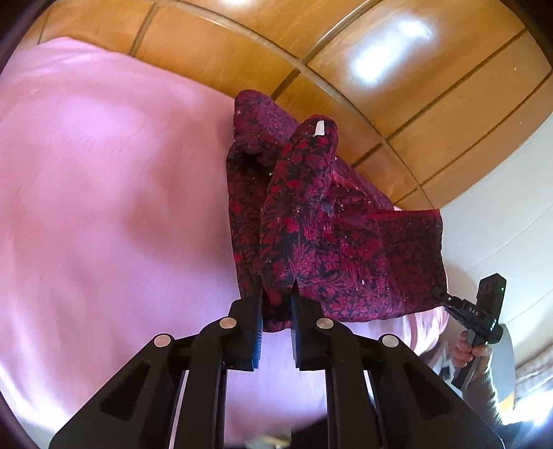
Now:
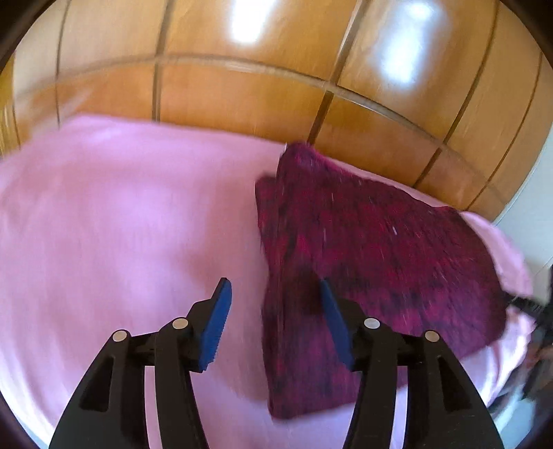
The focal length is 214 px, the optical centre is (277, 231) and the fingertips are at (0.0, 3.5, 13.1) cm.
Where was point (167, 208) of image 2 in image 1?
[139, 128]
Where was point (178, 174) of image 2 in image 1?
[151, 102]
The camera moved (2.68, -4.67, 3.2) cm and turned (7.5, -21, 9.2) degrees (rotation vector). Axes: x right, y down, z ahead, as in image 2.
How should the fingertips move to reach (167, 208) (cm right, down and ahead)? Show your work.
Same point in image 1: (139, 128)
Lens distortion: too large to triangulate
Depth by eye ≈ 22.2 cm
Right of the camera ≈ -12.7 cm
Down from the camera ≈ -2.7 cm
From the fingertips = (right, down, depth) − fingertips = (-12.7, -2.7, 22.2) − (0.0, 3.5, 13.1) = (-12.7, -6.2, 9.1) cm
Between the fingers? no
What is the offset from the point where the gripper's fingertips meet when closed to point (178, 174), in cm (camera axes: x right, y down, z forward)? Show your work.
Same point in image 1: (151, 102)
Lens distortion: too large to triangulate
Depth by eye ≈ 26.9 cm
Right of the camera ≈ -13.8 cm
Down from the camera ≈ -7.9 cm
From the fingertips = (right, down, depth) − fingertips = (-13.8, -7.9, 26.9) − (0.0, 3.5, 13.1) = (-13.8, -11.4, 13.8) cm
Between the fingers? no
